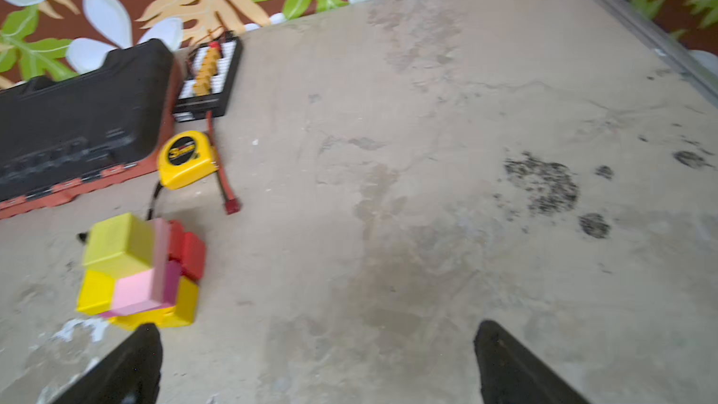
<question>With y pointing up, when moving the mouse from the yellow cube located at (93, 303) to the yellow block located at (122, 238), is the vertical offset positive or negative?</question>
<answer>Positive</answer>
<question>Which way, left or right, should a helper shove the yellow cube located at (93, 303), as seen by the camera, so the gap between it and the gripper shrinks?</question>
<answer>Right</answer>
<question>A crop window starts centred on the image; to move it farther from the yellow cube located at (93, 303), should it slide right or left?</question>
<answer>Right</answer>
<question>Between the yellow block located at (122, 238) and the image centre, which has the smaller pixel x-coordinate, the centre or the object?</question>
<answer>The object</answer>
